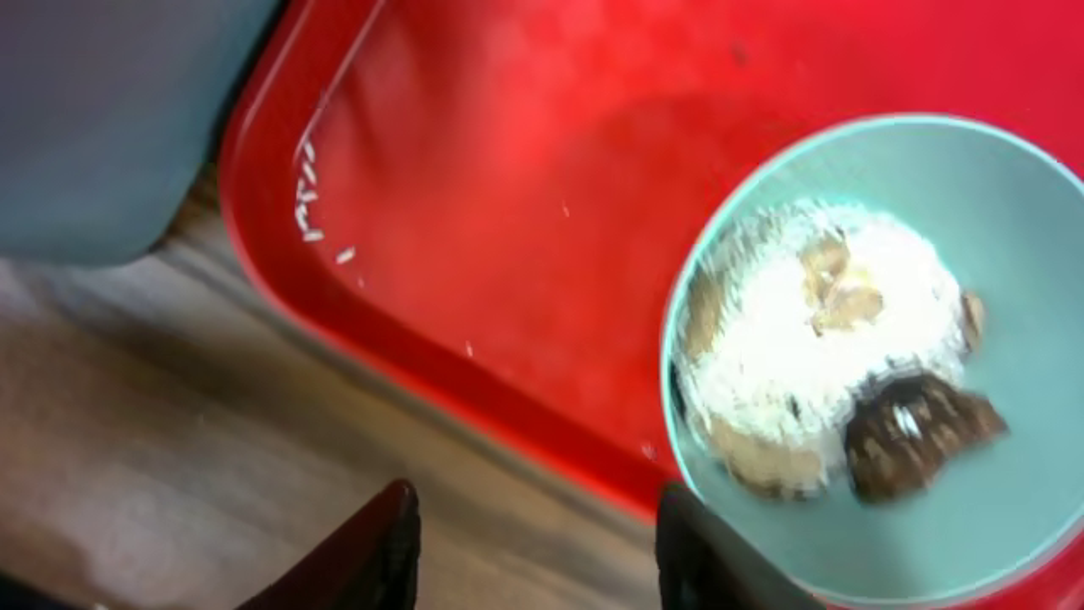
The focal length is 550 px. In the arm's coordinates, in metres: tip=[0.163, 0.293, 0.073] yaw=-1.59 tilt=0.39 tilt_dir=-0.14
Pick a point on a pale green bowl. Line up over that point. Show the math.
Pale green bowl: at (984, 194)
Going straight down, the gripper lands at: (524, 403)
Error right in the image ≈ 0.136 m
Error up in the image ≈ 0.067 m
Image right, in the arm's axes = (cos(yaw), sin(yaw)) = (cos(-1.59), sin(-1.59)) = (-0.019, -1.000)
Image up, in the arm's axes = (-sin(yaw), cos(yaw)) = (1.000, -0.019)
Move = error right × image right + error up × image up = 0.136 × (-0.019, -1.000) + 0.067 × (1.000, -0.019) = (0.064, -0.137) m
Target = tip + move = (0.163, 0.293) + (0.064, -0.137) = (0.227, 0.156) m
Distance to move = √(0.064² + (-0.137)²) = 0.151 m
Lined up before moving (within 0.02 m)? 0.151 ≥ 0.02, so no
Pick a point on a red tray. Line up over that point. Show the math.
Red tray: at (529, 136)
Going straight down, the gripper lands at: (524, 403)
Error right in the image ≈ 0.001 m
Error up in the image ≈ 0.085 m
Image right, in the arm's axes = (cos(yaw), sin(yaw)) = (cos(-1.59), sin(-1.59)) = (-0.019, -1.000)
Image up, in the arm's axes = (-sin(yaw), cos(yaw)) = (1.000, -0.019)
Move = error right × image right + error up × image up = 0.001 × (-0.019, -1.000) + 0.085 × (1.000, -0.019) = (0.085, -0.003) m
Target = tip + move = (0.163, 0.293) + (0.085, -0.003) = (0.248, 0.290) m
Distance to move = √(0.085² + (-0.003)²) = 0.085 m
Lined up before moving (within 0.02 m)? 0.085 ≥ 0.02, so no
